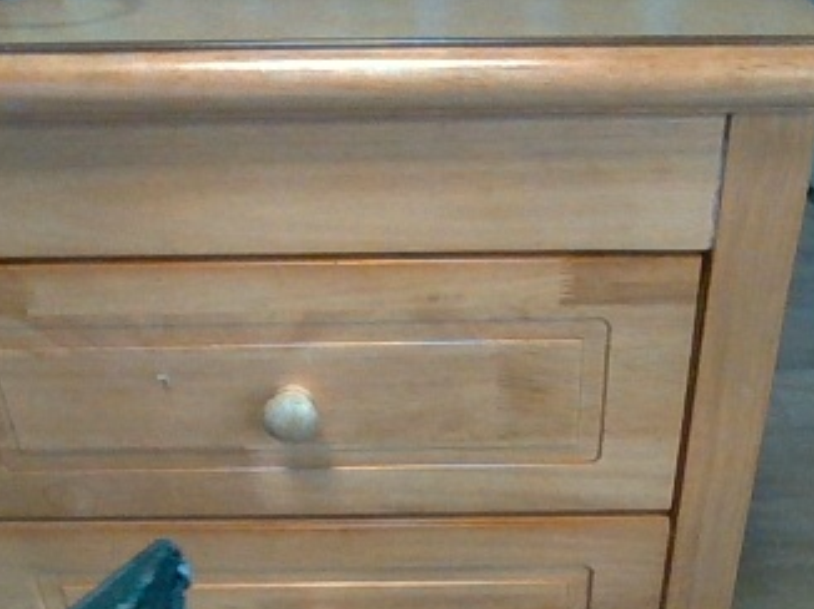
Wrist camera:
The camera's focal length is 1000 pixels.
Input: Please say whether the drawer @ (x=390, y=385) lies to the right of the robot's hand. (Y/N)
Output: N
Input: By how much should the gripper move forward to bring its tips level with the drawer @ (x=390, y=385)? Give it in centimeters.
Output: 31.9
